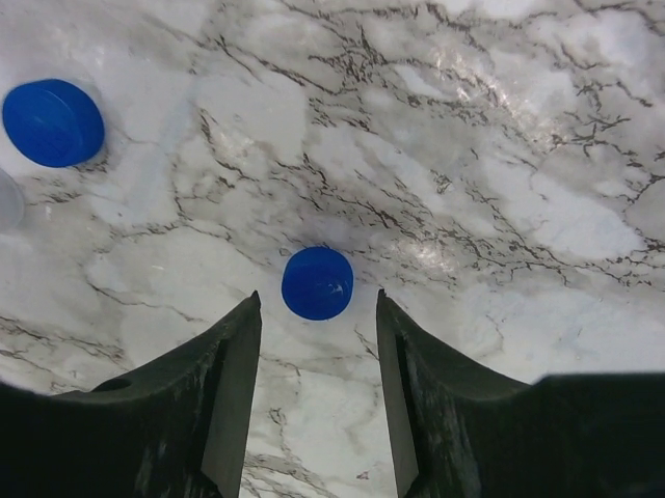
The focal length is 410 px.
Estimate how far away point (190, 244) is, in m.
0.174
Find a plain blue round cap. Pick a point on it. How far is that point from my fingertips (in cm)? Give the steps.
Where the fingertips would meet: pixel (318, 305), depth ≈ 14.9 cm
Plain blue round cap: pixel (52, 119), depth ≈ 13.9 cm
Ahead = object depth − fingertip depth = 13.9 − 14.9 = -1.0 cm
Right of the fingertips ≈ -9.1 cm
Down from the fingertips ≈ -6.5 cm
Straight-line distance = √(ahead² + right² + down²) = √((-1.0)² + (-9.1)² + (-6.5)²) = 11.2 cm
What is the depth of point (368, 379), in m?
0.205
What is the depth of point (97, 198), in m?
0.166
